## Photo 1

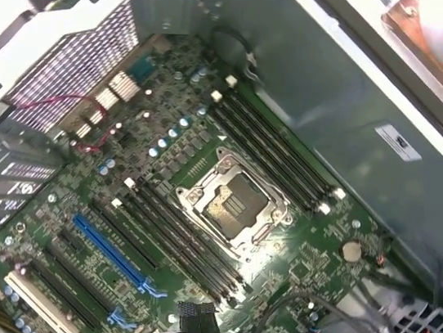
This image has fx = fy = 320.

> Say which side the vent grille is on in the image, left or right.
left
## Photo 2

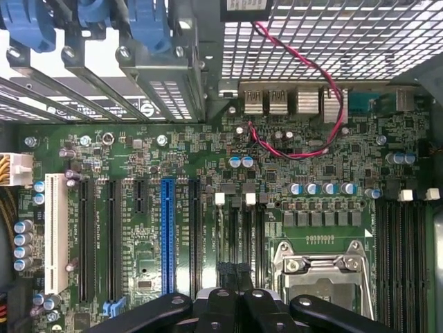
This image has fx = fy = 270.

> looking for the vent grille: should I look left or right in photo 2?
right
